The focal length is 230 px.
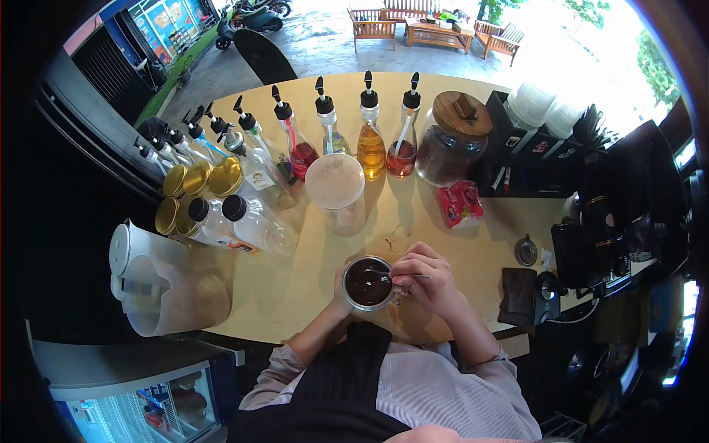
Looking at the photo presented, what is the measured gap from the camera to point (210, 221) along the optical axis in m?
0.400

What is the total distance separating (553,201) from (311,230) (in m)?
0.775

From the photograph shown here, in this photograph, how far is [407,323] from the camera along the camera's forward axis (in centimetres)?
46.4

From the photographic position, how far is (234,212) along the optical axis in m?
0.309

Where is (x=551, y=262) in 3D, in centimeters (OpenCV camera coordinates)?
(54.6, 9.6, 46.7)

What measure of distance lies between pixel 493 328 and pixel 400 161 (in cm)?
47.0

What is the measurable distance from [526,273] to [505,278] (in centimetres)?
7.1

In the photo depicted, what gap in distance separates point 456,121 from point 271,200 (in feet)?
1.576

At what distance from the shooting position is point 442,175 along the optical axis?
1.635ft

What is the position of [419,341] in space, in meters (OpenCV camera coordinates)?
(0.135, 0.252, 0.448)

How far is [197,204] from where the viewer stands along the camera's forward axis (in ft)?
1.004

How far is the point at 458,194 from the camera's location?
502mm

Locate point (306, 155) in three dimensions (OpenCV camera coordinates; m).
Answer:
(-0.118, -0.164, 0.480)

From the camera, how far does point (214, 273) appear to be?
1.685ft

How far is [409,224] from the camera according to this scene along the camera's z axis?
52.6 cm

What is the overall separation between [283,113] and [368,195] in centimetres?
28.5

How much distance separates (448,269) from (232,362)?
5.243 feet

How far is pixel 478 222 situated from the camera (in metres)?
0.505
